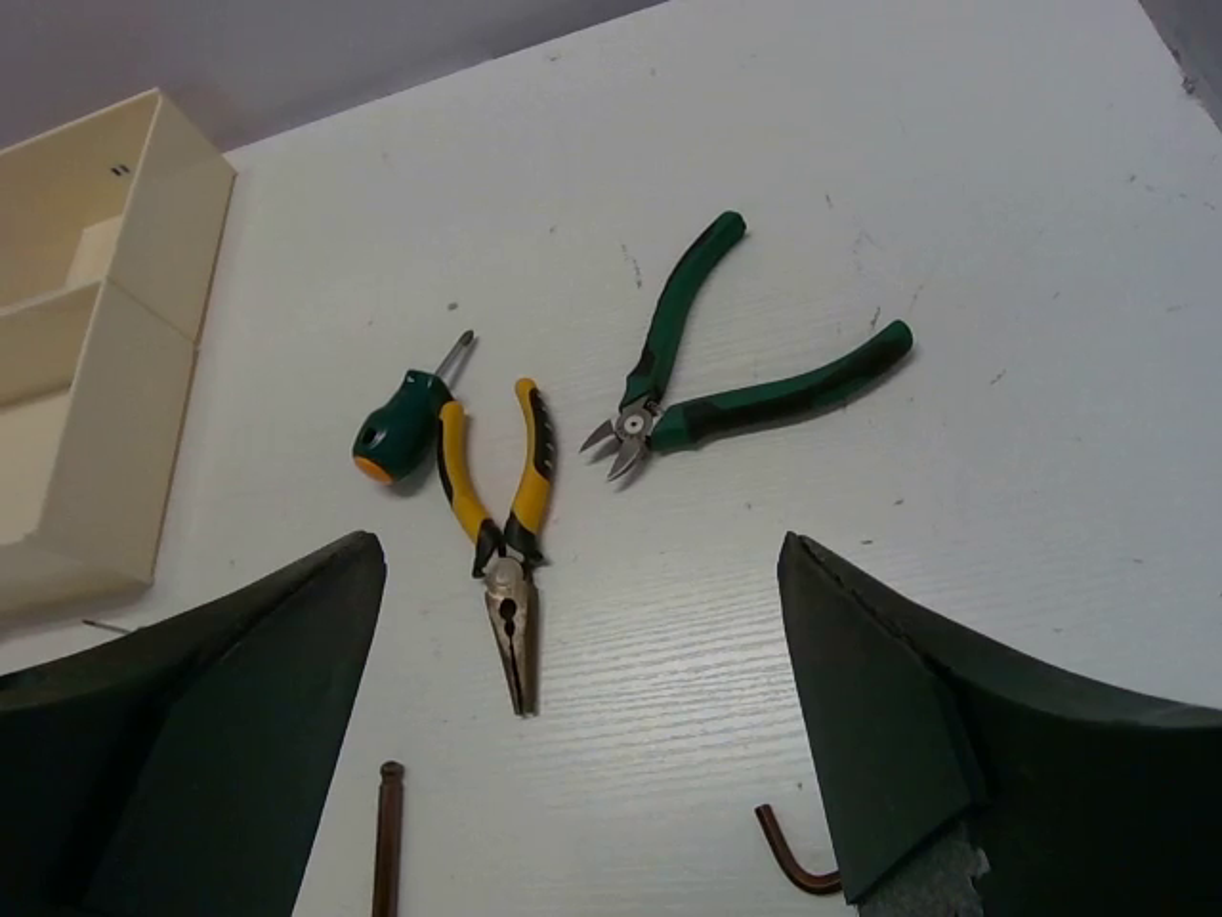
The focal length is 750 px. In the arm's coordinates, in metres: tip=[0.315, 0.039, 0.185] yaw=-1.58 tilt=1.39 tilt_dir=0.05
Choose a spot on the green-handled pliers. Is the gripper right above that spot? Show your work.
Green-handled pliers: pixel (642, 428)
Spot straight below the gripper: (733, 710)
Error right in the image ~ -0.031 m
Error up in the image ~ 0.126 m
Image right, in the arm's axes = (cos(yaw), sin(yaw)) = (cos(-1.58), sin(-1.58)) = (-0.009, -1.000)
Image up, in the arm's axes = (-sin(yaw), cos(yaw)) = (1.000, -0.009)
Move = error right * image right + error up * image up = -0.031 * (-0.009, -1.000) + 0.126 * (1.000, -0.009) = (0.126, 0.030) m
Goal = tip + move = (0.315, 0.039) + (0.126, 0.030) = (0.441, 0.069) m
Length of the move = sqrt(0.126**2 + 0.030**2) = 0.130 m
Lined up (within 0.02 m)? 0.130 >= 0.02, so no
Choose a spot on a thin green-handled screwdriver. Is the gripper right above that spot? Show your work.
Thin green-handled screwdriver: pixel (392, 444)
Spot straight below the gripper: (733, 710)
Error right in the image ~ -0.154 m
Error up in the image ~ 0.129 m
Image right, in the arm's axes = (cos(yaw), sin(yaw)) = (cos(-1.58), sin(-1.58)) = (-0.009, -1.000)
Image up, in the arm's axes = (-sin(yaw), cos(yaw)) = (1.000, -0.009)
Move = error right * image right + error up * image up = -0.154 * (-0.009, -1.000) + 0.129 * (1.000, -0.009) = (0.130, 0.153) m
Goal = tip + move = (0.315, 0.039) + (0.130, 0.153) = (0.445, 0.192) m
Length of the move = sqrt(0.130**2 + 0.153**2) = 0.201 m
Lined up (within 0.02 m)? 0.201 >= 0.02, so no
